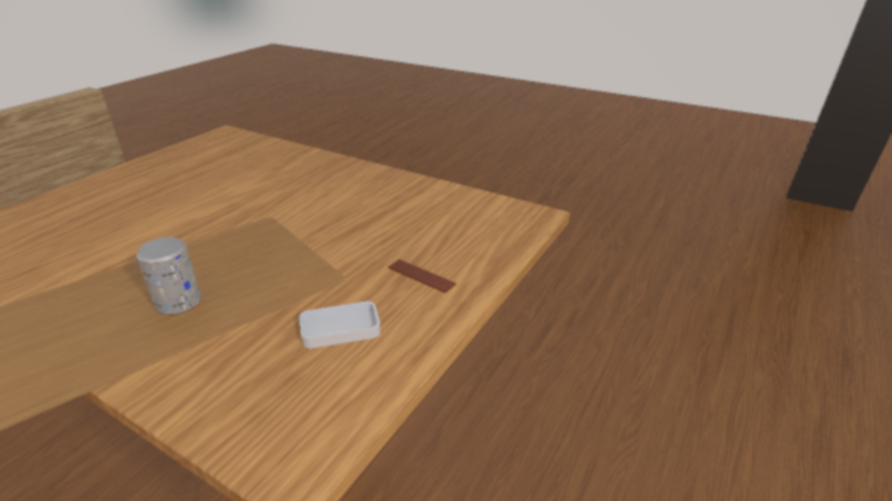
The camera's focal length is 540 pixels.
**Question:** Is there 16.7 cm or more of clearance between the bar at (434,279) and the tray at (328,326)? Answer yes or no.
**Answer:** No

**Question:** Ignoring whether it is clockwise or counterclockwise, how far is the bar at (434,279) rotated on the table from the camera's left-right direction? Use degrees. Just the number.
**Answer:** 35

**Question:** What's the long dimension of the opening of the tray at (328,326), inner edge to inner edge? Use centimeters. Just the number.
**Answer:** 11.4

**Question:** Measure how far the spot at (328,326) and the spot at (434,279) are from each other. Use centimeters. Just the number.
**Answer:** 21.3

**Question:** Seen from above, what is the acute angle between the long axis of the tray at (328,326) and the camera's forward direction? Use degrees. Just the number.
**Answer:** 74

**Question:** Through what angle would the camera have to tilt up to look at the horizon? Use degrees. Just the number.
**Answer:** 32

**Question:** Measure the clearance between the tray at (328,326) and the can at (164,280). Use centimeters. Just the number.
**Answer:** 19.1

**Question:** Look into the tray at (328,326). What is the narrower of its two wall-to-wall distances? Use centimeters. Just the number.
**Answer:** 6.2

